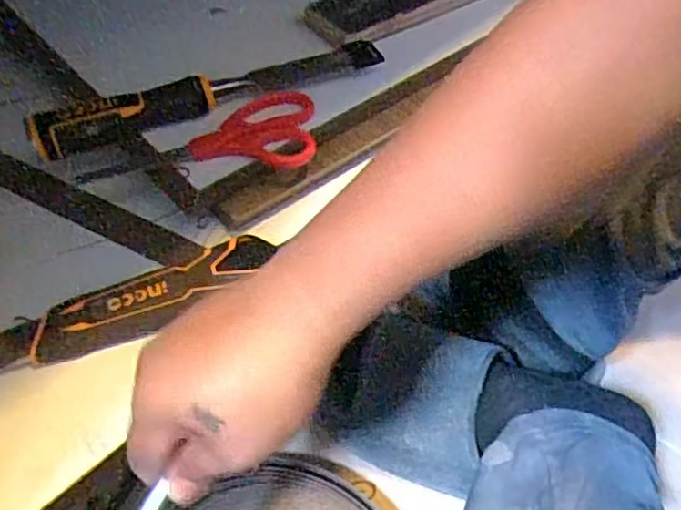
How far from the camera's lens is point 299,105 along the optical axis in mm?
512

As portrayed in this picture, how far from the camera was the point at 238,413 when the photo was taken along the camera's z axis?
277mm

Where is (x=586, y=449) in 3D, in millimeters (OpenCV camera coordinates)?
(152, 120, 407)

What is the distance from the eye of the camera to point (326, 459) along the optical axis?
1.709 feet

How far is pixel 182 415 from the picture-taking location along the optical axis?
278 mm

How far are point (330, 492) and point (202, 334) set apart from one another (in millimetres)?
234

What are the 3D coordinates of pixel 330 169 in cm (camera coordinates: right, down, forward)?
(-0.8, -6.5, 50.2)

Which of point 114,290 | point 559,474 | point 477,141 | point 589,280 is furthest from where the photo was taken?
point 589,280

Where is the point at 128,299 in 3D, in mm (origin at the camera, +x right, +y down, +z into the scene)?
(-135, 28, 422)

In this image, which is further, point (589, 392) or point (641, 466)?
point (589, 392)

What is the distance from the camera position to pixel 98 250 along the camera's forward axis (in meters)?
0.47

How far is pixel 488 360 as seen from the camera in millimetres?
463

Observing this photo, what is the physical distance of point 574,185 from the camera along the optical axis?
272 millimetres

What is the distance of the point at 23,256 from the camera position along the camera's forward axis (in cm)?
46.8

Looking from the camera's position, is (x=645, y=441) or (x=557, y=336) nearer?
(x=645, y=441)

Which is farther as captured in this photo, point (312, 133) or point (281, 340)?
point (312, 133)

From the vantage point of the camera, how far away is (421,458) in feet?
1.60

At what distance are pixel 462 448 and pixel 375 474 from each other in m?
0.08

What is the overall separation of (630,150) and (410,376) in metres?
0.26

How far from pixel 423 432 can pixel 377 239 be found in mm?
240

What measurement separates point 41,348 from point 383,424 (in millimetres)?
241

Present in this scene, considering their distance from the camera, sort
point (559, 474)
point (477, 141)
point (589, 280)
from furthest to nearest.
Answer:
point (589, 280), point (559, 474), point (477, 141)

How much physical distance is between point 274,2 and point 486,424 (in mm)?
483
